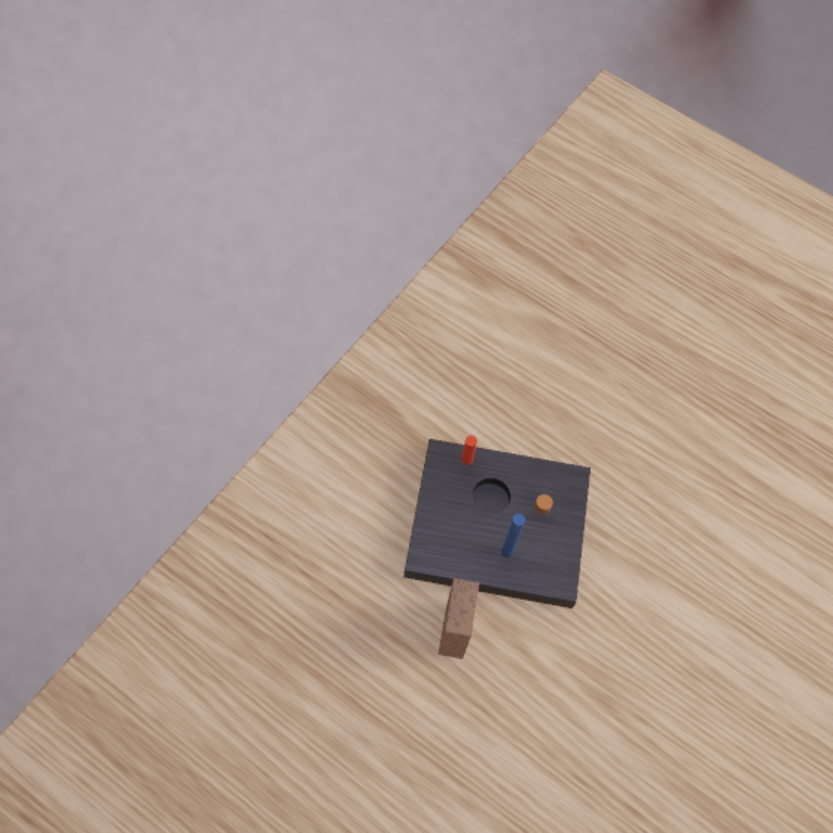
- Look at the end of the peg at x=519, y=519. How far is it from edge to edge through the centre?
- 9 millimetres
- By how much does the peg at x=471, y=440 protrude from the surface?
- 35 millimetres
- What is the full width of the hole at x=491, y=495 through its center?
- 30 millimetres
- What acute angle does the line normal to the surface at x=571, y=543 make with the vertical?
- 0 degrees
